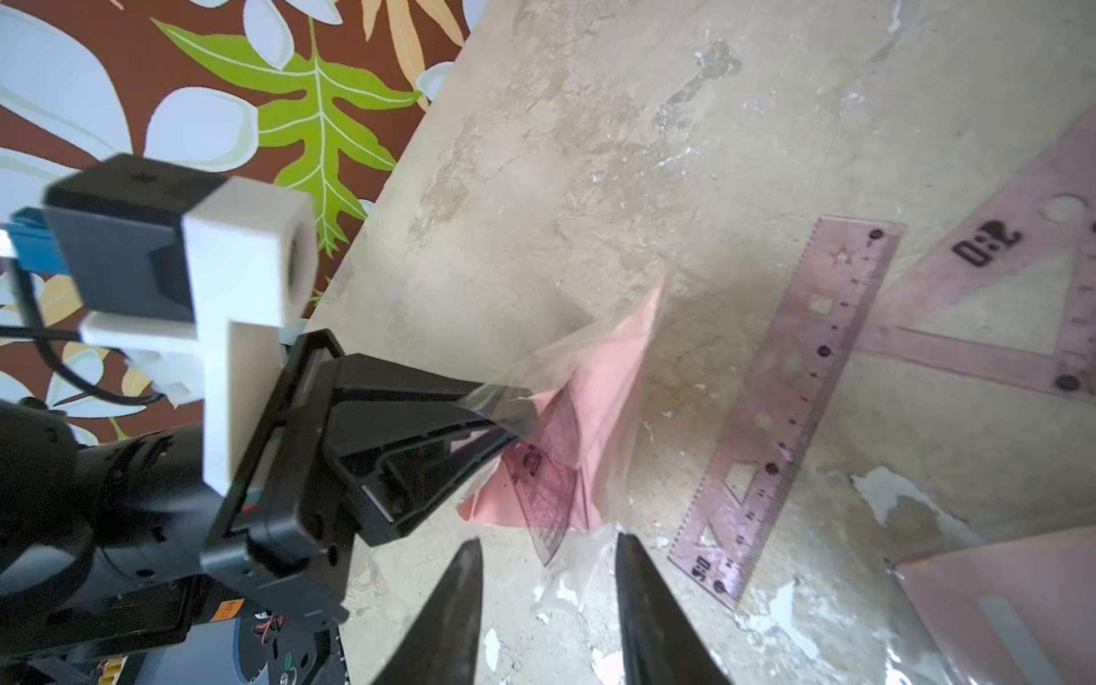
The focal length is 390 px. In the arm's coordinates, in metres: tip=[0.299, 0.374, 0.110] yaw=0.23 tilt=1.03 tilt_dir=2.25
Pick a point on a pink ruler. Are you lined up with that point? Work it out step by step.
Pink ruler: pixel (999, 229)
Where the gripper would land if lowered straight down: (680, 545)
Error right in the image ~ 0.129 m
Error up in the image ~ 0.098 m
Image right, in the arm's axes = (cos(yaw), sin(yaw)) = (cos(0.23), sin(0.23)) = (0.974, 0.228)
Image up, in the arm's axes = (-sin(yaw), cos(yaw)) = (-0.228, 0.974)
Move = error right * image right + error up * image up = 0.129 * (0.974, 0.228) + 0.098 * (-0.228, 0.974) = (0.103, 0.125) m
Goal = tip + move = (0.299, 0.374) + (0.103, 0.125) = (0.402, 0.499) m
Length of the move = sqrt(0.103**2 + 0.125**2) = 0.162 m
Lined up (within 0.02 m)? 0.162 >= 0.02, so no
